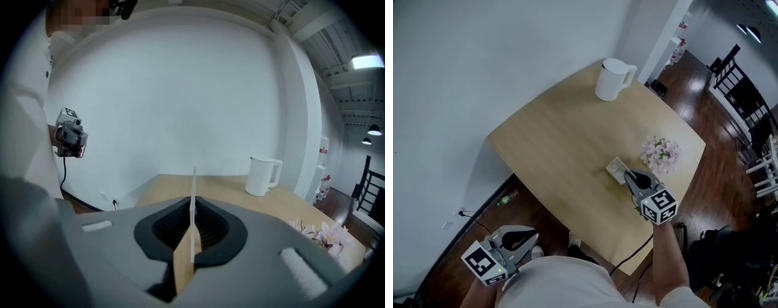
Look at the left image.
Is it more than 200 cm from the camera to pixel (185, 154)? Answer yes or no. No
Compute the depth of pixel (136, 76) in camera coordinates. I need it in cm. 56.8 cm
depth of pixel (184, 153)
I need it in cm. 70.4 cm
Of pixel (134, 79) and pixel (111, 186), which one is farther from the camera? Pixel (111, 186)
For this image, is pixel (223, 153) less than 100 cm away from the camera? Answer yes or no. Yes
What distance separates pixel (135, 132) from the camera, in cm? 65.7 cm
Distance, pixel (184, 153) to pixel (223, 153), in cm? 32.0 cm
